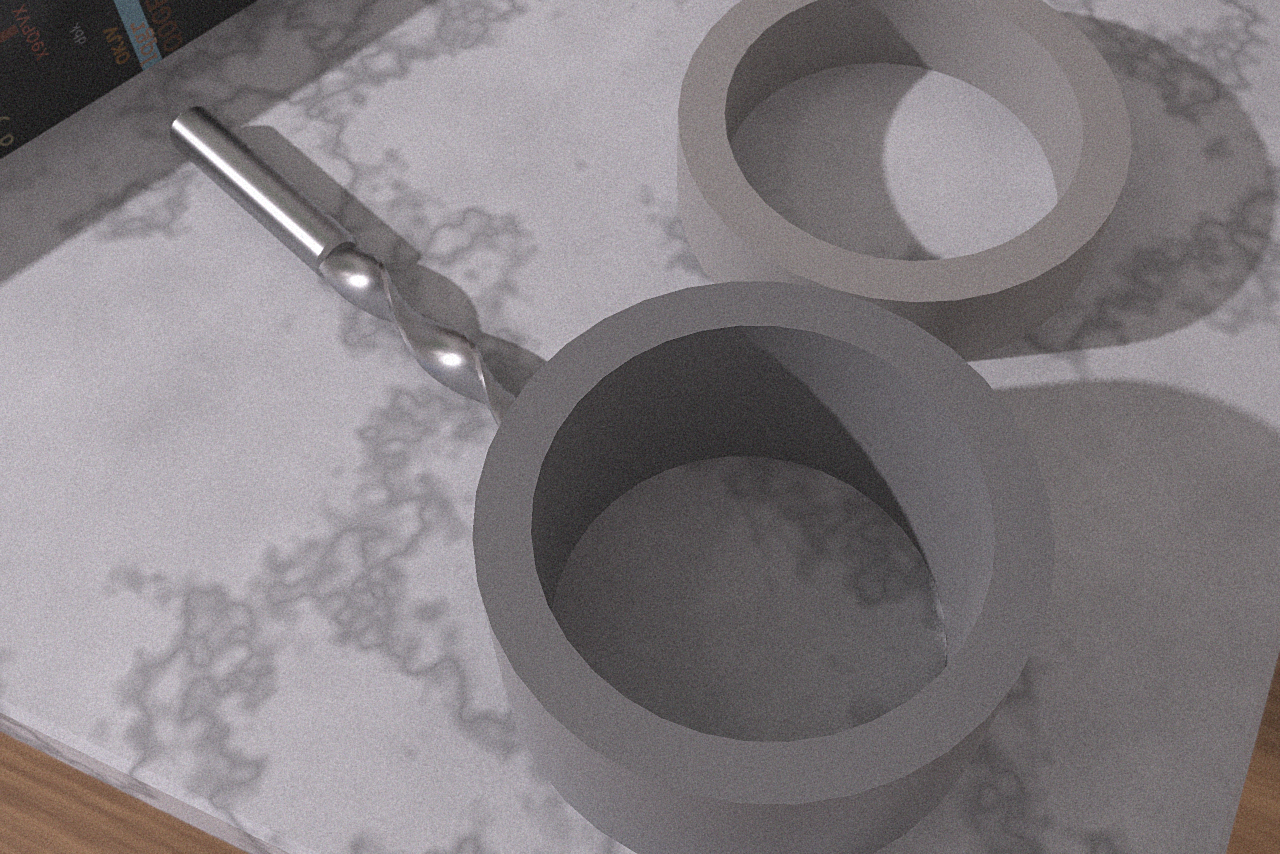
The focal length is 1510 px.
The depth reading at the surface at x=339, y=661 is 28.7 cm.
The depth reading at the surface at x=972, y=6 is 33.9 cm.
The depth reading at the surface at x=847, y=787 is 22.6 cm.
